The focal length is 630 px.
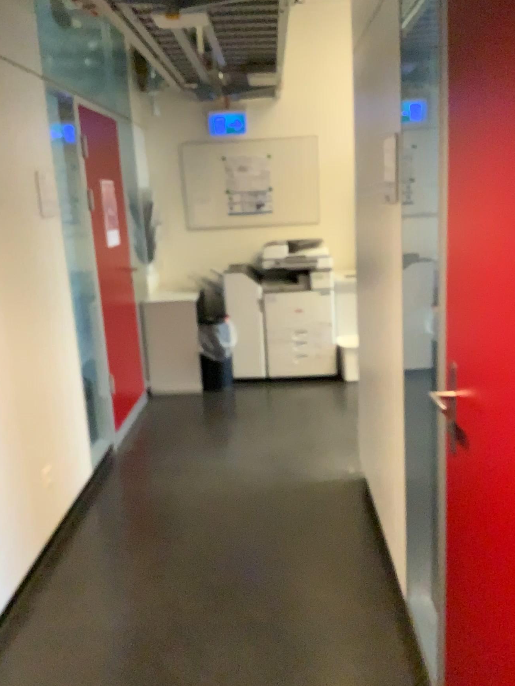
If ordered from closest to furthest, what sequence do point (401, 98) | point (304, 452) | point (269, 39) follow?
point (401, 98), point (269, 39), point (304, 452)

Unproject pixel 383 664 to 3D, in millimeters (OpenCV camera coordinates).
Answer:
(416, 1058, 2107)

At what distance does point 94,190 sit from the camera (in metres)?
3.88

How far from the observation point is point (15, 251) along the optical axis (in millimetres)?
2613

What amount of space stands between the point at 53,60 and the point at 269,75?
4.65 feet

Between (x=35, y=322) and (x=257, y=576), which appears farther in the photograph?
(x=35, y=322)

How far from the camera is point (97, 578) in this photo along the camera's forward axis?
2673mm

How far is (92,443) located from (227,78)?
2.51 meters

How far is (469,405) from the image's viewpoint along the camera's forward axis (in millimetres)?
1390

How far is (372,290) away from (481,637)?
1.57m

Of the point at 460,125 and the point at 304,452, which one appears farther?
the point at 304,452

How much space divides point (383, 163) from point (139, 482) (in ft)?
7.18

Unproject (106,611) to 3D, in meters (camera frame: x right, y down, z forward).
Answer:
(-0.58, 1.03, 2.46)

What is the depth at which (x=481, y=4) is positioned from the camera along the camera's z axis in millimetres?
1129

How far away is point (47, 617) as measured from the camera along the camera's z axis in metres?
2.44

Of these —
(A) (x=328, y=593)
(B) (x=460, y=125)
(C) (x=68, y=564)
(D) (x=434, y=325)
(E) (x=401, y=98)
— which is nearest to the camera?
(B) (x=460, y=125)

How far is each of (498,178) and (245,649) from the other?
182 centimetres

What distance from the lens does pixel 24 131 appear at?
2.71m

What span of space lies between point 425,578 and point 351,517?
879mm

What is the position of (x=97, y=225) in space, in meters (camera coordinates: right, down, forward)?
(-0.98, -0.72, 3.89)

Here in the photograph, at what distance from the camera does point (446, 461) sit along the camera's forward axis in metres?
1.52

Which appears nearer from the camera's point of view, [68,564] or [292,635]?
[292,635]

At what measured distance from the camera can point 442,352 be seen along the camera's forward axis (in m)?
1.54
